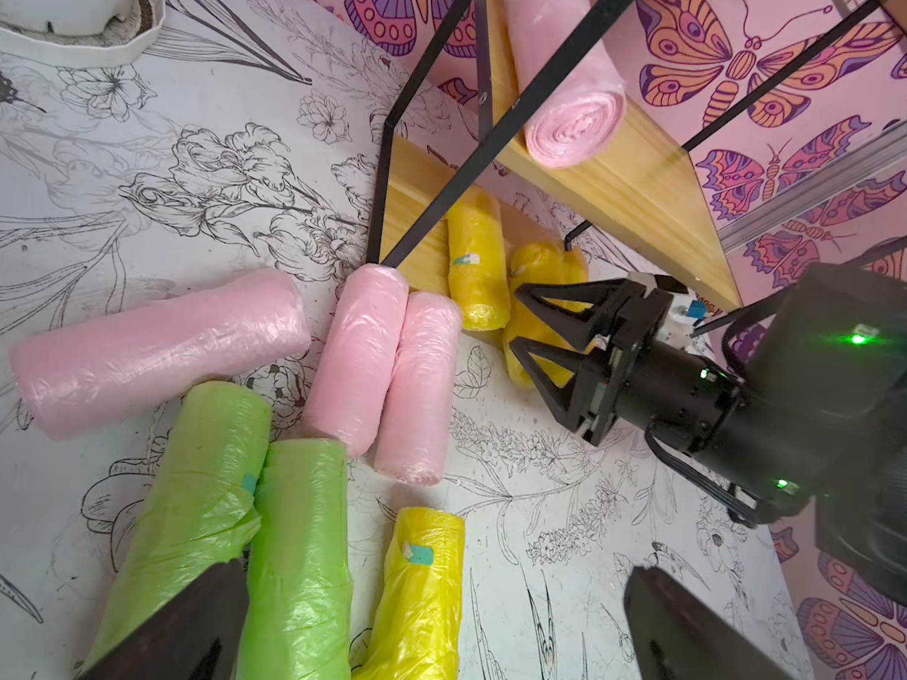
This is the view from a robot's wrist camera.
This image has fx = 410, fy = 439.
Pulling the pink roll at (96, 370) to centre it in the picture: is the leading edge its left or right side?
Right
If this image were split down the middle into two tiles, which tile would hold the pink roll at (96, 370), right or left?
Left
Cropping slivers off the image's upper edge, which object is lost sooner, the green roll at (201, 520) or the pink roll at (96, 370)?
The pink roll
